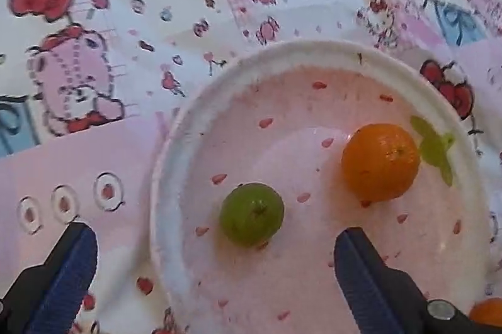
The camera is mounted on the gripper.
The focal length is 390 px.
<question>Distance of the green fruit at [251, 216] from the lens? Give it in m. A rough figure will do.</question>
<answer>In camera coordinates, the green fruit at [251, 216] has a depth of 0.18 metres.</answer>
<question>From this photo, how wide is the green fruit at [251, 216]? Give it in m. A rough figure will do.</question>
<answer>Edge to edge, the green fruit at [251, 216] spans 0.03 metres.</answer>
